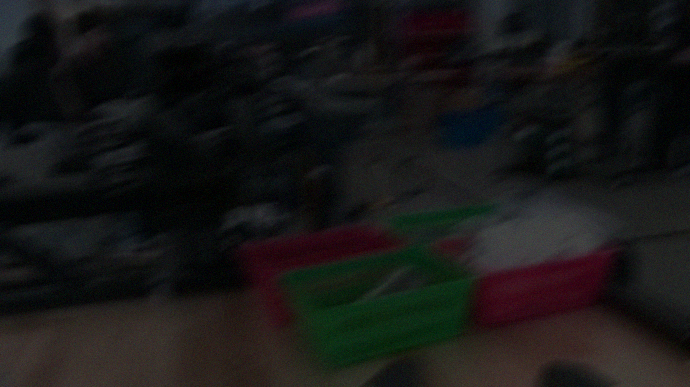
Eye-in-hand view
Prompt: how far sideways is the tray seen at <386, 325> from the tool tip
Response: 0.037 m left

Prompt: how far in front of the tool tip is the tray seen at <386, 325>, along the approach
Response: 0.398 m

